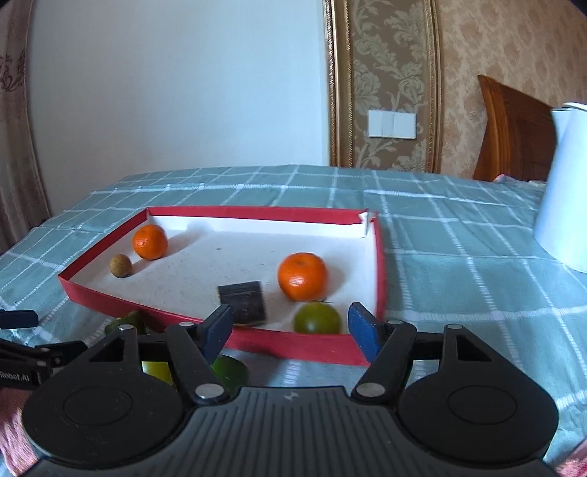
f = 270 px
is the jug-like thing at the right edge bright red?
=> No, it's pale bluish white.
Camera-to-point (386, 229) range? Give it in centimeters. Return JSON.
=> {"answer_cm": 35.1}
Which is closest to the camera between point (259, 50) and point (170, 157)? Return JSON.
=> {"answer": "point (259, 50)"}
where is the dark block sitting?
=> It's in the tray, next to an orange round item.
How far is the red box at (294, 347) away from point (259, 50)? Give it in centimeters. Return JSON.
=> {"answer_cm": 90.9}
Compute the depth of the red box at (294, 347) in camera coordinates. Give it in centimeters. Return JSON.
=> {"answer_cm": 16.9}
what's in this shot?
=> A red tray with a white inside holds some round orange, green and brown items and a dark block, on a table with a blue-green striped cloth, with black gripper parts in the foreground.
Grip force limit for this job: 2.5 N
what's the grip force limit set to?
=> It's set to 2.5 N.
